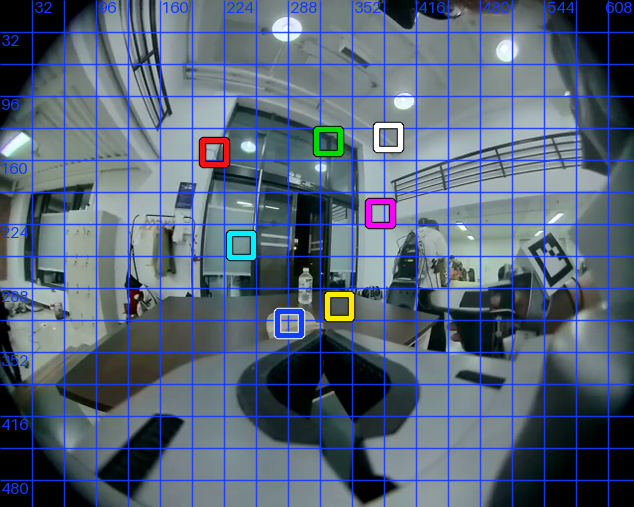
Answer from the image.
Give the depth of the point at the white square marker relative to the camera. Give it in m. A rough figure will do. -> The point at the white square marker sits about 3.7 meters away.
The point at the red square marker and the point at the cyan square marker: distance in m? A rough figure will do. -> About 1.8 meters apart.
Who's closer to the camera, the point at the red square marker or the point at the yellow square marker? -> I'd say the point at the yellow square marker.
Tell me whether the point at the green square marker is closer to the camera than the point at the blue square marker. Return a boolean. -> False
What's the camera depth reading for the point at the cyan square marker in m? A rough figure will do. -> Looks like 2.6 meters.
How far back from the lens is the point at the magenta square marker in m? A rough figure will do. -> Roughly 3.9 meters from the viewpoint.
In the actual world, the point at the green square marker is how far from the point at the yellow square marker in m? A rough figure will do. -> About 4.4 meters apart.
